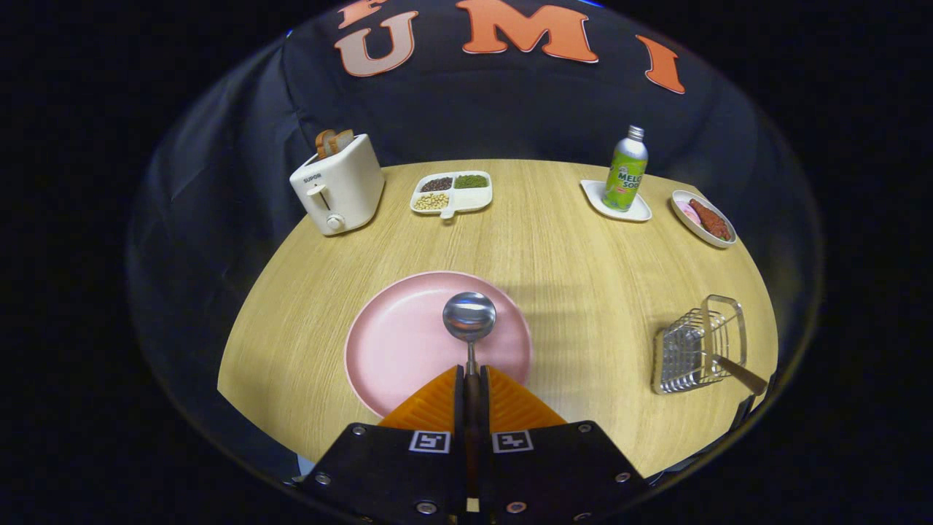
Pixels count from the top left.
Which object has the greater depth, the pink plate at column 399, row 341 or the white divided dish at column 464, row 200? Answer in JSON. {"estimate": "white divided dish"}
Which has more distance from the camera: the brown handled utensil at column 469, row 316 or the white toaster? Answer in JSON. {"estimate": "white toaster"}
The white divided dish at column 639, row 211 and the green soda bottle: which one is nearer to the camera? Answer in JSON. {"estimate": "green soda bottle"}
